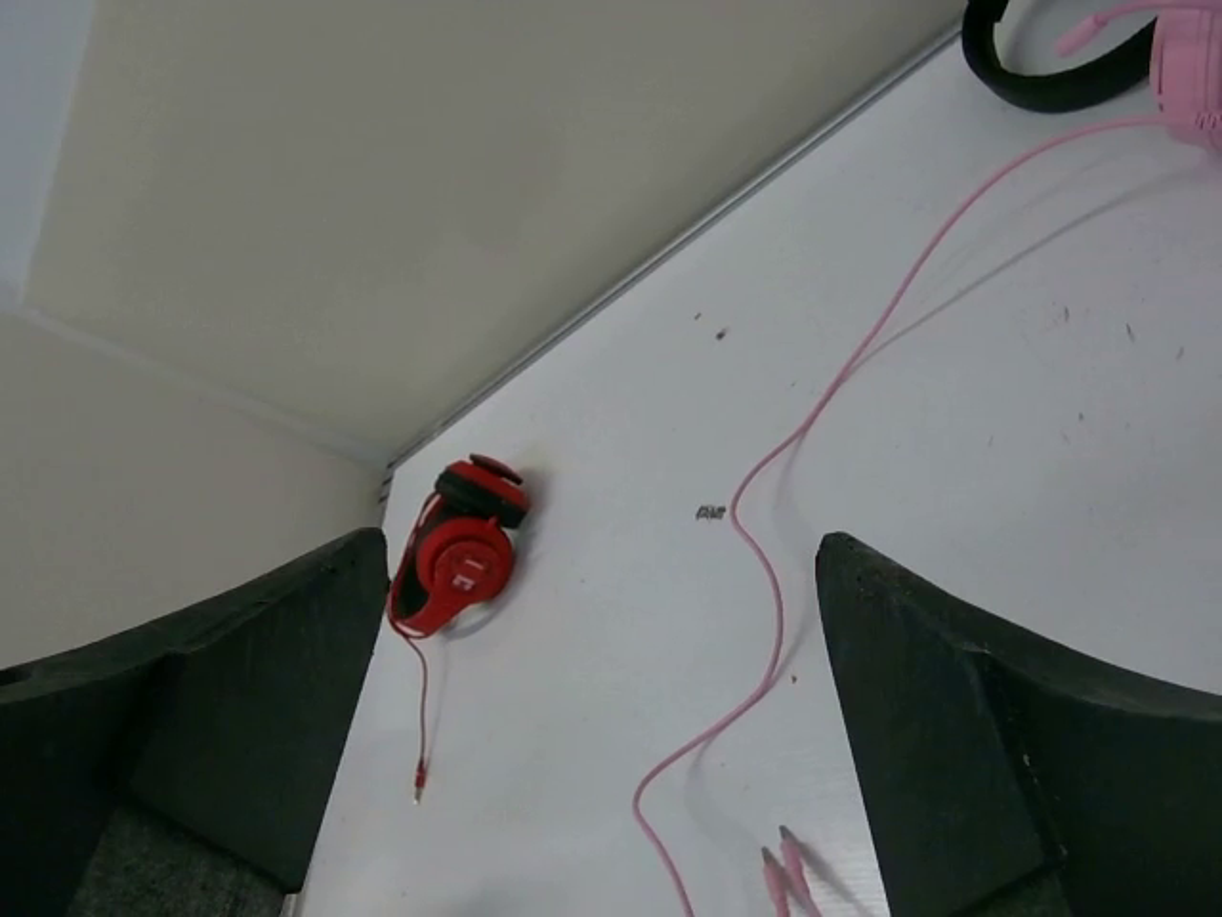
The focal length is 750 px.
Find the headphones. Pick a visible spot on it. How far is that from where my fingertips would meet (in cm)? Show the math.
Where the fingertips would meet: at (598, 549), depth ≈ 14.9 cm
Headphones: at (455, 564), depth ≈ 67.4 cm
Ahead = object depth − fingertip depth = 67.4 − 14.9 = 52.5 cm
Right of the fingertips ≈ -14.9 cm
Down from the fingertips ≈ 8.1 cm
Distance = √(ahead² + right² + down²) = √(52.5² + (-14.9)² + 8.1²) = 55.2 cm
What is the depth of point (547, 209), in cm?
76.3
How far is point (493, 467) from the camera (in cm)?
71.5
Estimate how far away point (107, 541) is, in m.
0.833
